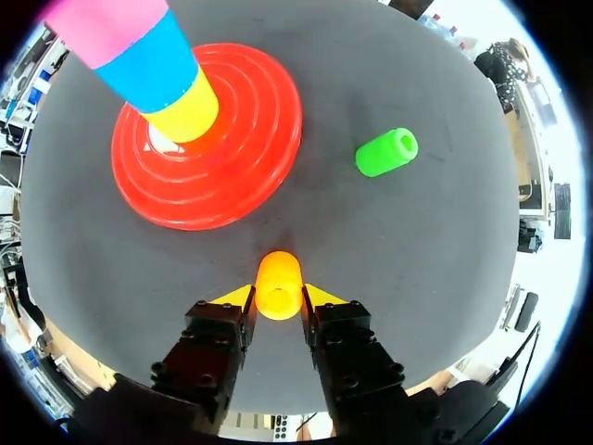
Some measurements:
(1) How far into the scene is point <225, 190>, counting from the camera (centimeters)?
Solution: Approximately 12.6 cm.
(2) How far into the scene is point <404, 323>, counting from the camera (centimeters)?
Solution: Approximately 16.7 cm.
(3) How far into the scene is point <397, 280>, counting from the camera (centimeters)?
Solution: Approximately 16.3 cm.
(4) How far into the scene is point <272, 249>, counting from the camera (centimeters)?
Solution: Approximately 15.2 cm.
